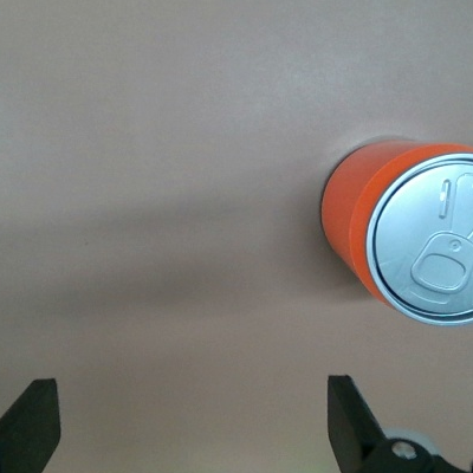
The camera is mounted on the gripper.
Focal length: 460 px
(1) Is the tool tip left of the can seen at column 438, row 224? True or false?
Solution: true
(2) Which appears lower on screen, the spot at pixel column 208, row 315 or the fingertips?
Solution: the fingertips
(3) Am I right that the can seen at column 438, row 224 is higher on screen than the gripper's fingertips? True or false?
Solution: true
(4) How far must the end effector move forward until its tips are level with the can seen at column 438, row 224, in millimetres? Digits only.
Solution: 263
